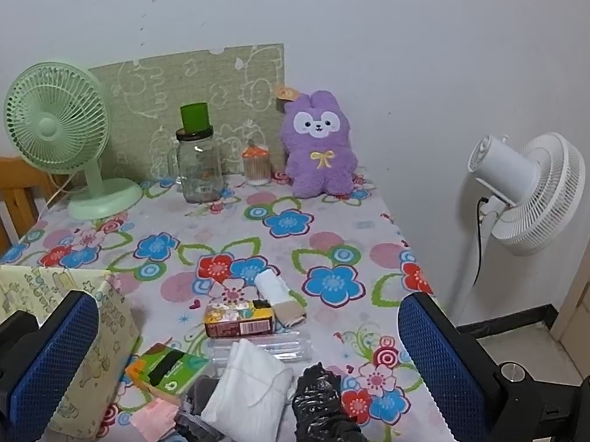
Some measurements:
Which direction, right or left, would a robot push the crumpled black plastic bag at (326, 424) to get it to the grey drawstring pouch?
left
Direction check: does moving the purple plush rabbit to the grey drawstring pouch mean going left or right in the image?
left
I need the image direction: is the purple plush rabbit up or down from the folded white cloth at (247, 396) in this shot?
up
Is the flowered cloth at (309, 223) sitting left or right of the grey drawstring pouch in the photo?
right
which way does the flowered cloth at (309, 223) move in the image to get to the crumpled black plastic bag at (326, 424), up or down?
down
To head to the purple plush rabbit, should the grey drawstring pouch move down or up in the image?
up
